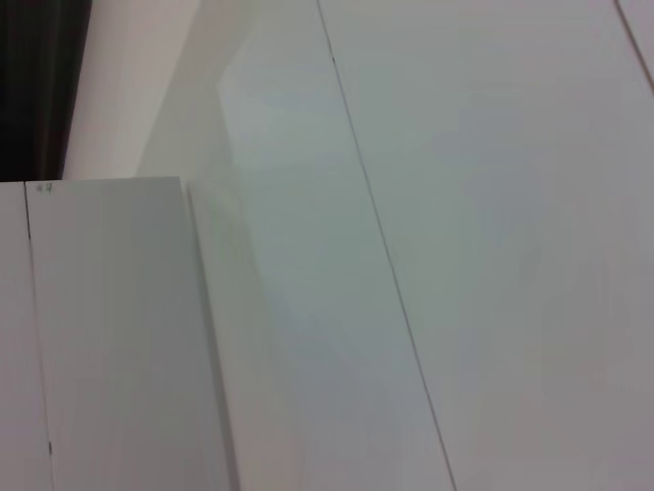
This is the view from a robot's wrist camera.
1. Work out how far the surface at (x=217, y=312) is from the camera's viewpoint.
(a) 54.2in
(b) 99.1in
(a)
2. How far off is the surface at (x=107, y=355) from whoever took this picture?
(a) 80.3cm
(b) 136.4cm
(b)
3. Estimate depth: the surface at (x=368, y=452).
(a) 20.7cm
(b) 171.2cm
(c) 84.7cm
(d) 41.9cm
(c)
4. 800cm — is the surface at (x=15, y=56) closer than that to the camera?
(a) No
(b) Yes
(b)
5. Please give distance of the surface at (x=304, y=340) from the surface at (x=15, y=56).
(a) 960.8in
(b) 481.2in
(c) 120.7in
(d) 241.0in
(c)
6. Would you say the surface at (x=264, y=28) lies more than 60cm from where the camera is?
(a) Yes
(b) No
(a)
